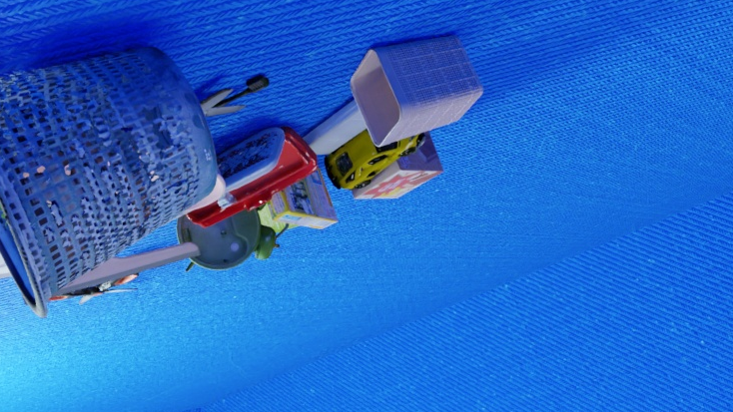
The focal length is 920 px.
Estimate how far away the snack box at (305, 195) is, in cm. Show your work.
Endpoints: (270, 220), (326, 187)
Actual size ≈ 8.9 cm
Apparent size = √((326 - 270)² + (220 - 187)²) = 65 px
Depth = focal length · actual size / apparent size = 920 · 8.9 / 65 = 126.0 cm
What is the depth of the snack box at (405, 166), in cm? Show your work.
Endpoints: (355, 199), (432, 139)
Actual size ≈ 13.3 cm
Apparent size = √((432 - 355)² + (199 - 139)²) = 98 px
Depth = focal length · actual size / apparent size = 920 · 13.3 / 98 = 124.9 cm
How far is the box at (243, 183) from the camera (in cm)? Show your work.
Endpoints: (186, 215), (303, 139)
Actual size ≈ 17.6 cm
Apparent size = √((303 - 186)² + (215 - 139)²) = 140 px
Depth = focal length · actual size / apparent size = 920 · 17.6 / 140 = 115.7 cm
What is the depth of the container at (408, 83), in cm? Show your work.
Endpoints: (356, 104), (472, 65)
Actual size ≈ 13.6 cm
Apparent size = √((472 - 356)² + (104 - 65)²) = 122 px
Depth = focal length · actual size / apparent size = 920 · 13.6 / 122 = 102.6 cm
